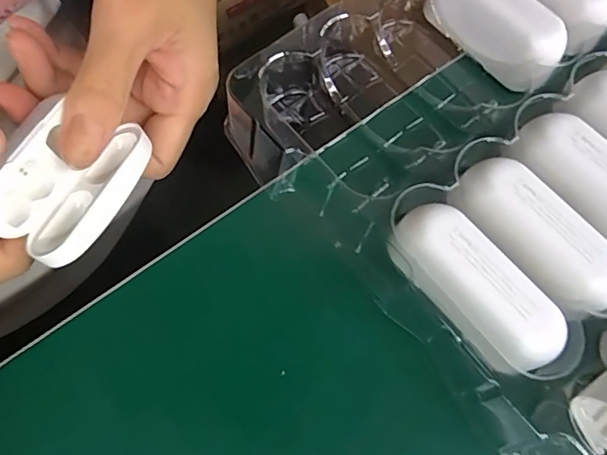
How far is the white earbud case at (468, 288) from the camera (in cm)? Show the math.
Opposite edges: (404, 214), (552, 362)
True size ≈ 7.2 cm
Size in pixels = √((552 − 404)² + (362 − 214)²) = 209 px
Focal length ≈ 500 px
Distance = focal length × true size / size in pixels = 500 × 7.2 / 209 = 17.2 cm
